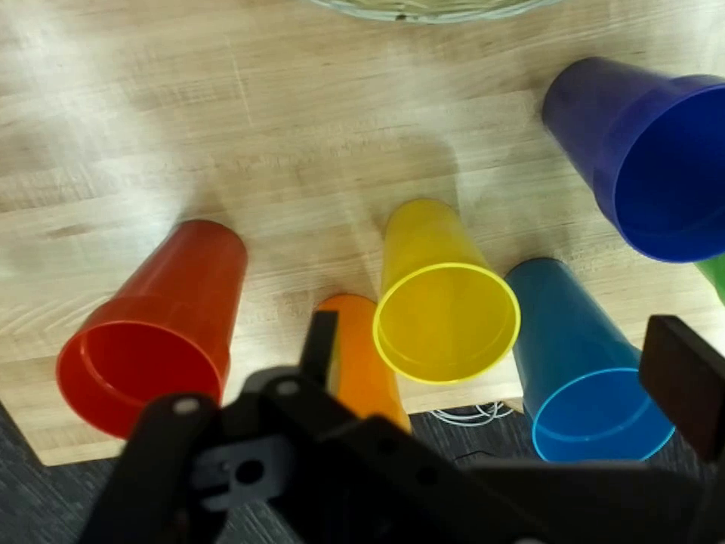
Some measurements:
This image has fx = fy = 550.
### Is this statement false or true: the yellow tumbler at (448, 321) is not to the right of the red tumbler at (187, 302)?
false

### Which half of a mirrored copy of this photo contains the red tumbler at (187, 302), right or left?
right

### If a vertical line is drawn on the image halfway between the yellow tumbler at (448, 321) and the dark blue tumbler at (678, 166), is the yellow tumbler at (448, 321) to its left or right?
left

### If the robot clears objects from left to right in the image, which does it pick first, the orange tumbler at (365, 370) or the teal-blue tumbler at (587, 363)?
the orange tumbler

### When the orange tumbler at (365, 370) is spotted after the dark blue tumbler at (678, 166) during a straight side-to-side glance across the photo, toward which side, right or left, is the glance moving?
left

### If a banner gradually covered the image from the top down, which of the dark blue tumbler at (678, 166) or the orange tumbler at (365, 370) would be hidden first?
the dark blue tumbler

